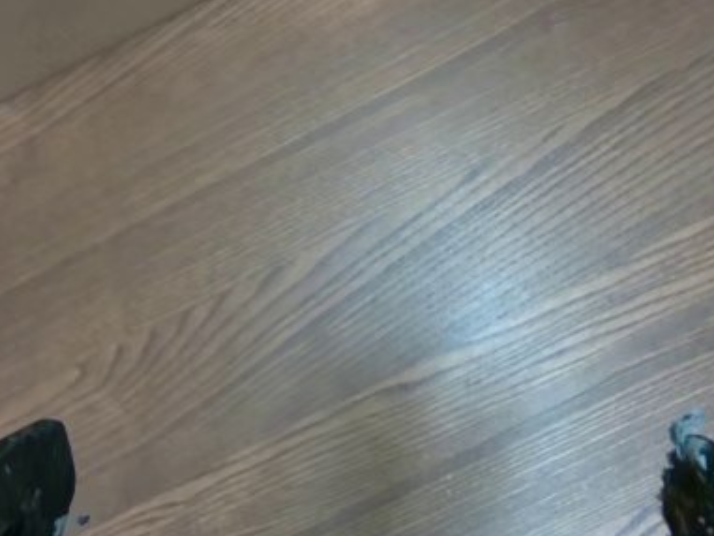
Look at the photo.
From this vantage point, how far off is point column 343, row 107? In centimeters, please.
I'd estimate 51.8 centimeters.
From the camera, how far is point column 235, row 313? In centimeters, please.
50.1 centimeters, roughly.
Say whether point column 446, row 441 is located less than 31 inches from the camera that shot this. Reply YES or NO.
YES
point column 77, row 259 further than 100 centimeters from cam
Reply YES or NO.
NO
